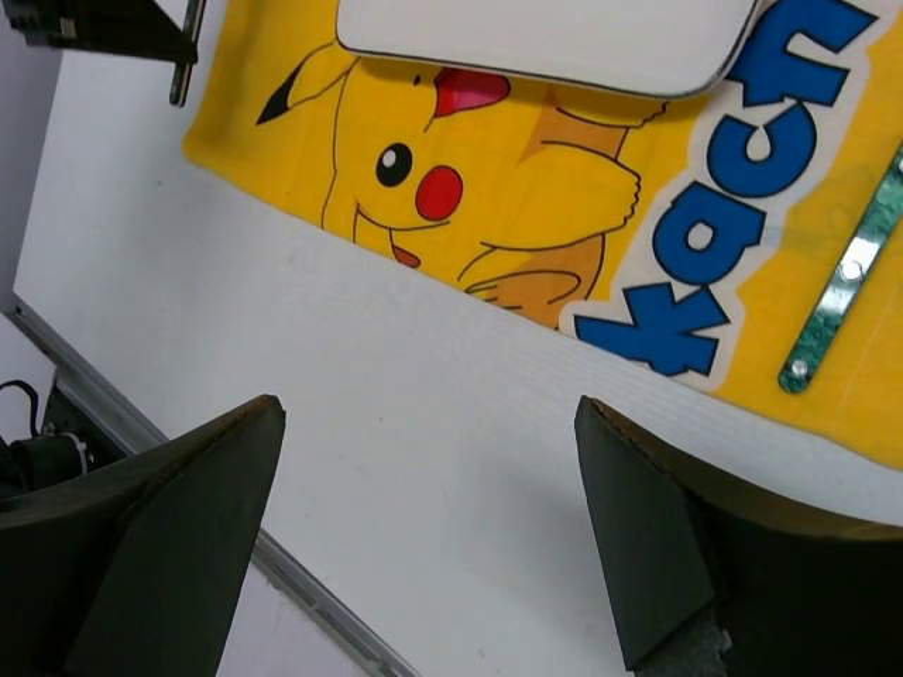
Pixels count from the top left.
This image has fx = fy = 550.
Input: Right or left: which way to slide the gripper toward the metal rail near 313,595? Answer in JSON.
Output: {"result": "left"}
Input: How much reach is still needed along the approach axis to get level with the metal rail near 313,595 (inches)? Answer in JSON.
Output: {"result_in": 1.2}
